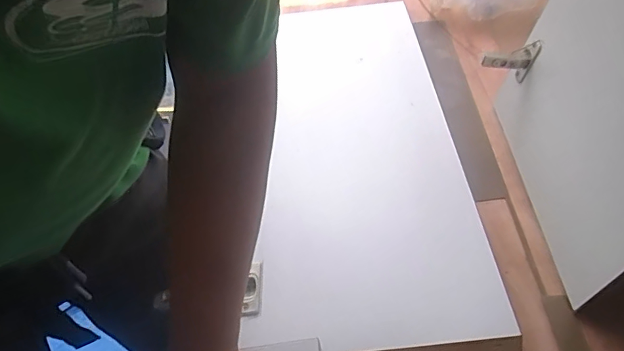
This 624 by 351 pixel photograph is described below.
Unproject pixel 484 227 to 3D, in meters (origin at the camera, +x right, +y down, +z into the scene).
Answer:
(0.208, 0.062, 0.536)

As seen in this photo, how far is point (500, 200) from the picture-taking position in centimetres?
57.7

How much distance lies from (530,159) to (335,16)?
1.634 ft

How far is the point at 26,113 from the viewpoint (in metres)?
0.269

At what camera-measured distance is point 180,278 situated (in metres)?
0.404

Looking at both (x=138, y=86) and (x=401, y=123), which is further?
(x=401, y=123)

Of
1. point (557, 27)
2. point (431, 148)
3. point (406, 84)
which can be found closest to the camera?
point (557, 27)

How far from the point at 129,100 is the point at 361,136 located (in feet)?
1.438

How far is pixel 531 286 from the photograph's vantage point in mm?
498

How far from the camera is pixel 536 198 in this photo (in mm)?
588

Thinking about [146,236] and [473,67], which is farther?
[473,67]

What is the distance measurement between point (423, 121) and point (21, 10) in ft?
1.794

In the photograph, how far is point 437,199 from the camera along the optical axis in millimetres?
602

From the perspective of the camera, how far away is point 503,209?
1.871 feet

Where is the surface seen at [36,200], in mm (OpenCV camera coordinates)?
(-193, 17, 334)

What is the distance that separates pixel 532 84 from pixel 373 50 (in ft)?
0.967

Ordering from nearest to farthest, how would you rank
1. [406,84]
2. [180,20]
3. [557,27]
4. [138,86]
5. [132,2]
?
[132,2] → [180,20] → [138,86] → [557,27] → [406,84]

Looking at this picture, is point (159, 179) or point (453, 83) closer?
point (159, 179)

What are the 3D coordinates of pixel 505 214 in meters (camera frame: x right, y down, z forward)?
(0.247, 0.049, 0.566)

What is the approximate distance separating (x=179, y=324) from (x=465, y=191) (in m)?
0.371

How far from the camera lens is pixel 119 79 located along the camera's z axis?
0.323 meters

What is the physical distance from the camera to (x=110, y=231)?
0.538 meters

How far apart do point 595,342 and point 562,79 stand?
11.73 inches
